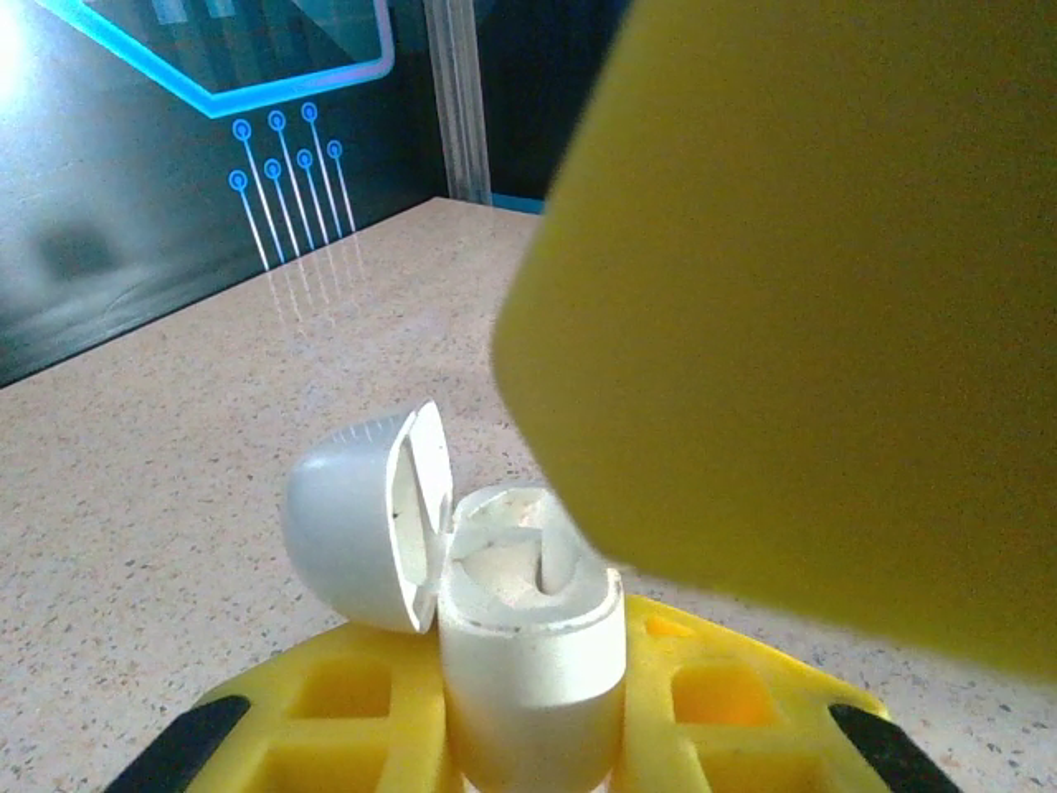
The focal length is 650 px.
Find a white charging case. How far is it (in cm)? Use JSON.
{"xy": [529, 643], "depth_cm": 6.0}
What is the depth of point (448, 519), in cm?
8.7
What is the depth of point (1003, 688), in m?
0.24
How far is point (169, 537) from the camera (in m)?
0.33
